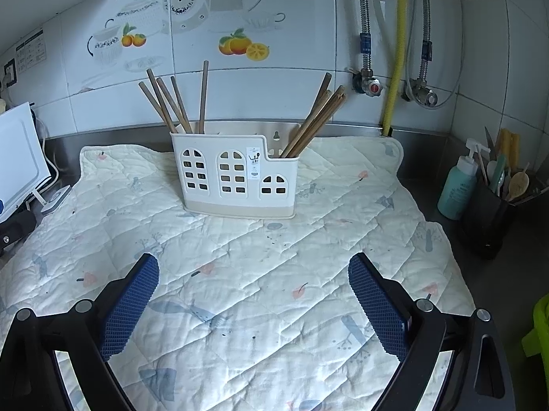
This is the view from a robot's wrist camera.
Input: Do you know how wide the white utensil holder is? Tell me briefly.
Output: I'd say 18.7 cm.
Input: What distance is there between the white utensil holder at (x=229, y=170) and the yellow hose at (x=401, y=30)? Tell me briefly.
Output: Somewhere around 41.5 cm.
